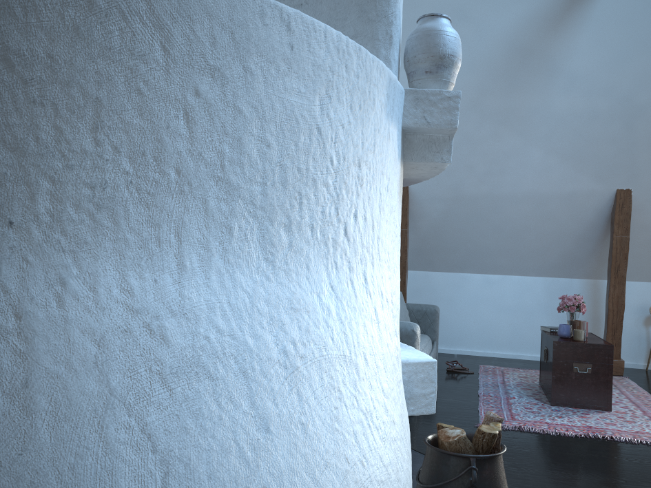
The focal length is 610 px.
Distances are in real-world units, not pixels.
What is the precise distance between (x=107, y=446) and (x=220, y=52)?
0.80 meters

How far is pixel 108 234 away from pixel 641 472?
307 cm

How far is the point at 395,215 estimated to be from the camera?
1972 millimetres

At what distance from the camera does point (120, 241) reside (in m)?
1.15

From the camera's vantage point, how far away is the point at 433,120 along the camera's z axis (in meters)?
2.03

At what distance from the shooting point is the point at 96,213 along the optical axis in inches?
44.8

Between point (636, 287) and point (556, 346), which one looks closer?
point (556, 346)

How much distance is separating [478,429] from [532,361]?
4.82 meters

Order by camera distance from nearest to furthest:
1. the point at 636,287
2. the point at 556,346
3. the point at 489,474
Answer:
the point at 489,474, the point at 556,346, the point at 636,287

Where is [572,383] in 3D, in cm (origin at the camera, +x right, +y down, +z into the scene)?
(185, 104, 456)

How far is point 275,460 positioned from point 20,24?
906 mm

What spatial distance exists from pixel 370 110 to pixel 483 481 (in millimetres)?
1465

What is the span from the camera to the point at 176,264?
1204mm

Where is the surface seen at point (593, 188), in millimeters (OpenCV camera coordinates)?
(2693, -554, 6122)

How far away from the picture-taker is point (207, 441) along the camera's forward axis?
41.3 inches

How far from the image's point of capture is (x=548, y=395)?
481 centimetres

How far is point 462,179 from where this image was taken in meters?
6.39

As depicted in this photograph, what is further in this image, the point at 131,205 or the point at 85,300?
the point at 131,205

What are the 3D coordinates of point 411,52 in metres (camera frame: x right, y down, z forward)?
(0.30, -0.66, 2.10)

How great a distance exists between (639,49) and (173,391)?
5440 mm

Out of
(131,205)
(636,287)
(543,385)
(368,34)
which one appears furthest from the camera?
(636,287)

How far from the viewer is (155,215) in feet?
3.93

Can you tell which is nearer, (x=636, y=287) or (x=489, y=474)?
(x=489, y=474)
